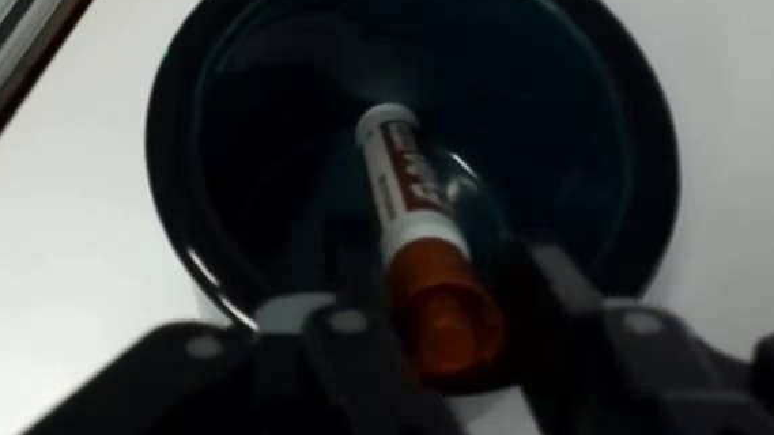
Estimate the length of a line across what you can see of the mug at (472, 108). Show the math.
Real span ≈ 10.3 cm
Opposite edges: (145, 131), (664, 96)
Span in the image = √((664 − 145)² + (131 − 96)²) = 520 px
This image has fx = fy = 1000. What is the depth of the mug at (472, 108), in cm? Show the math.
Distance = focal length × real span / span in the image = 1000 × 10.3 / 520 = 19.8 cm
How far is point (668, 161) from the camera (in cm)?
19.3
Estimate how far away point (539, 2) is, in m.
0.208
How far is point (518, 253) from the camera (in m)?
0.158
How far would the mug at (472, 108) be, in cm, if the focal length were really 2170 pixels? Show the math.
Distance = focal length × real span / span in the image = 2170 × 10.3 / 520 = 43.0 cm
